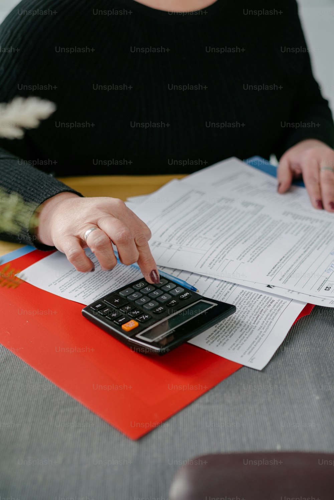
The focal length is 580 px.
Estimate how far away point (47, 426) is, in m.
0.426
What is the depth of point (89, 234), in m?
0.544
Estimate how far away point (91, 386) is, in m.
0.454
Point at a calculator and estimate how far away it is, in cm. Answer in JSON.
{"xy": [155, 315], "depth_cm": 50.8}
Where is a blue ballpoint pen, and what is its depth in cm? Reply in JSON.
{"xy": [165, 276], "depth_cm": 56.9}
